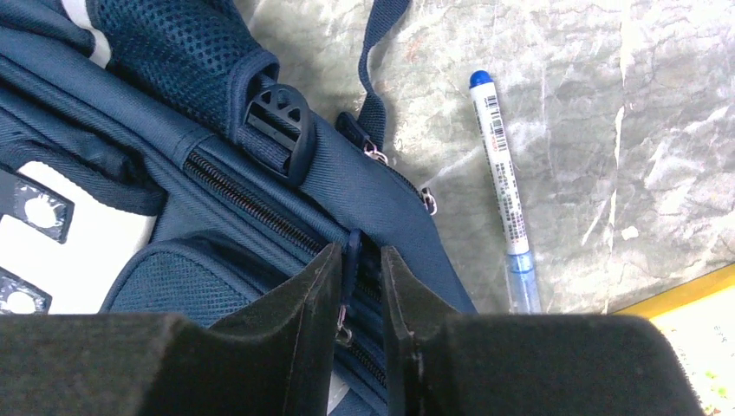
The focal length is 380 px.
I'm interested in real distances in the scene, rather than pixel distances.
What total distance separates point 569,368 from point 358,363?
0.124m

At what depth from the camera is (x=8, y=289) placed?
18.2cm

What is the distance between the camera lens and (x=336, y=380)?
142mm

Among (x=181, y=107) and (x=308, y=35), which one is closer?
(x=181, y=107)

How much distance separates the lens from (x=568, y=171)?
7.45 inches

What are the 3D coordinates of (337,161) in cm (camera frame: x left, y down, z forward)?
(1.5, -1.8, 15.5)

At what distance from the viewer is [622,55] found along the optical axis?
0.176 meters

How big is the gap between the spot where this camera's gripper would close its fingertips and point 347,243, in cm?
0.8

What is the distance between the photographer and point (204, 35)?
147 millimetres

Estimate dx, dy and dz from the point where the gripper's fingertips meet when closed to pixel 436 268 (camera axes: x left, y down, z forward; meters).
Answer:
(-0.032, 0.007, 0.009)

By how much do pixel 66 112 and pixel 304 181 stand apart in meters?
0.109

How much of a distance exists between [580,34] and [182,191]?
7.75 inches

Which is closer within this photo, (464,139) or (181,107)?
(181,107)

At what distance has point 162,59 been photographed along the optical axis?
15.6 centimetres

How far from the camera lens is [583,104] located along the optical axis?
182 millimetres

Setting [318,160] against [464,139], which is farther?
[464,139]

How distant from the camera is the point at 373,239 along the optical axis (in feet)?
0.503

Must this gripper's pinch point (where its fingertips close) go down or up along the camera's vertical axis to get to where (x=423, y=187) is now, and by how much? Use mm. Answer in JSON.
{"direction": "up", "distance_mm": 29}

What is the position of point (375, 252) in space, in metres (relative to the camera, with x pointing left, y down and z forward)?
(-0.001, 0.019, 0.157)

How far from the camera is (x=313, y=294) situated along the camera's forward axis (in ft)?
0.305

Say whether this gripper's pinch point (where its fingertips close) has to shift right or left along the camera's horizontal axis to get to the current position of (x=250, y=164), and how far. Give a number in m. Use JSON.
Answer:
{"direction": "left", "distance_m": 0.047}

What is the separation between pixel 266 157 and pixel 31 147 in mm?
103

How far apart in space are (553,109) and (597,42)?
35 mm

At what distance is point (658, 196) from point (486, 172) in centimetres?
8.3

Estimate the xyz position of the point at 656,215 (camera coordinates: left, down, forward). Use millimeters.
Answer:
(-140, 4, 185)
